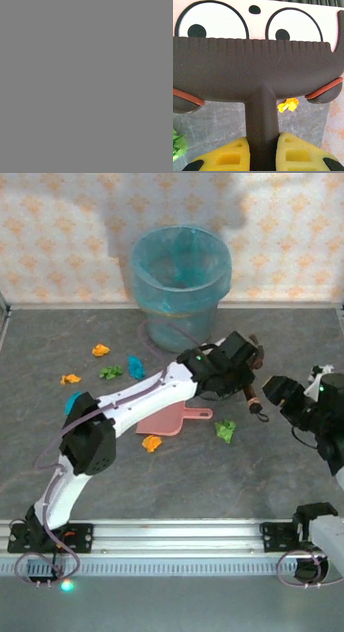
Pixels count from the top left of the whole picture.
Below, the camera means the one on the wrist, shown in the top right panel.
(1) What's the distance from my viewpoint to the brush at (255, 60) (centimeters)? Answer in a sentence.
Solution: Seen from the camera, the brush at (255, 60) lies at a depth of 8.4 centimeters.
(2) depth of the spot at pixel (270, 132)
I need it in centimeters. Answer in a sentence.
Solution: The spot at pixel (270, 132) appears at a camera distance of 8.1 centimeters.
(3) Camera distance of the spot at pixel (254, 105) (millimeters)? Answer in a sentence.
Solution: From the lens, the spot at pixel (254, 105) is about 84 millimeters away.
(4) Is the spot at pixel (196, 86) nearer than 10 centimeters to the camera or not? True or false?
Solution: true
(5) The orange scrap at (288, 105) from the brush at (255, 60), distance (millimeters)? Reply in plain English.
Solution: Straight-line distance, the orange scrap at (288, 105) to the brush at (255, 60): 240 millimeters.
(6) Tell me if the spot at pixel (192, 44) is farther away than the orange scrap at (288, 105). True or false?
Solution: false
